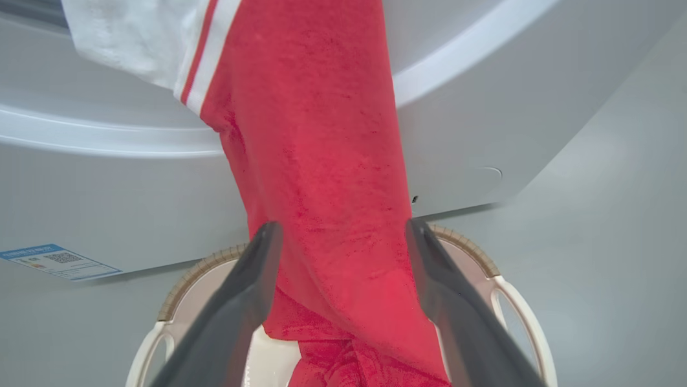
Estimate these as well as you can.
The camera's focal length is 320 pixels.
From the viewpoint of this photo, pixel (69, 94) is 0.186 metres away.
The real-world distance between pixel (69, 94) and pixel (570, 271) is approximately 0.592 metres.
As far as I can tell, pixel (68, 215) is 0.242 metres from the camera.
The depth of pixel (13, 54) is 0.158 metres.
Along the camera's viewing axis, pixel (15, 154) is 0.183 metres out.
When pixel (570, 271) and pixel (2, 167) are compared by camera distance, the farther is pixel (570, 271).
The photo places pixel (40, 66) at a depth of 0.168 metres.
